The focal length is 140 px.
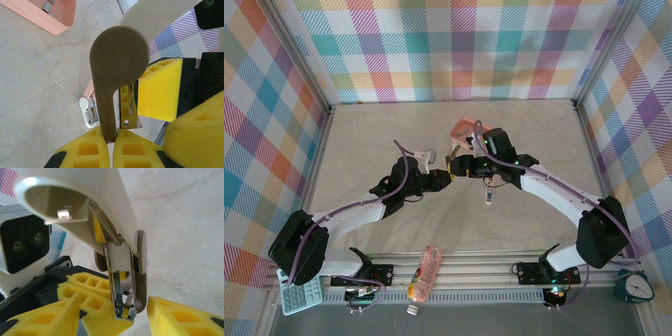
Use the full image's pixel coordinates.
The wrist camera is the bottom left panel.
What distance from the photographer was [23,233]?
0.10 meters

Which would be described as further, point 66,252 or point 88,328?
point 66,252

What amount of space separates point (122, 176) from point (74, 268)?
0.36m

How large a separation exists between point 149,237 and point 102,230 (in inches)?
9.69

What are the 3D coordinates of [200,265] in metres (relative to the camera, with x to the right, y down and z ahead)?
(0.147, 0.021, 0.223)

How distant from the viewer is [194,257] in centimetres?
23.1

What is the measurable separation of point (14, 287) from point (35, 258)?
36 mm

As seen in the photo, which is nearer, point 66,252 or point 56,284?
point 56,284

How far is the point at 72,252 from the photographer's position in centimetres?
55.3

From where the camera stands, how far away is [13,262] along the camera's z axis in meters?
0.10

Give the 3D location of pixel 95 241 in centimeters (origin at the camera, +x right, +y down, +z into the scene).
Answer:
(-0.8, -0.6, 7.6)

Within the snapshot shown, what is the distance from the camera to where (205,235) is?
22.4 centimetres

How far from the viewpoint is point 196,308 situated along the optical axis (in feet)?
0.71

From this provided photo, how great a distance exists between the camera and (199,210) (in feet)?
0.77

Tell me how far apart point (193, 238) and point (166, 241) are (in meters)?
0.05

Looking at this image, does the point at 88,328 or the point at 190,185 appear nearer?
the point at 88,328

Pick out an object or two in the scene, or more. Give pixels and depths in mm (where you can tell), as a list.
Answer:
- white cover [87, 210]
- shiny metal magazine [121, 286]: 93 mm

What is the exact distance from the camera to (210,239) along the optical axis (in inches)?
8.59
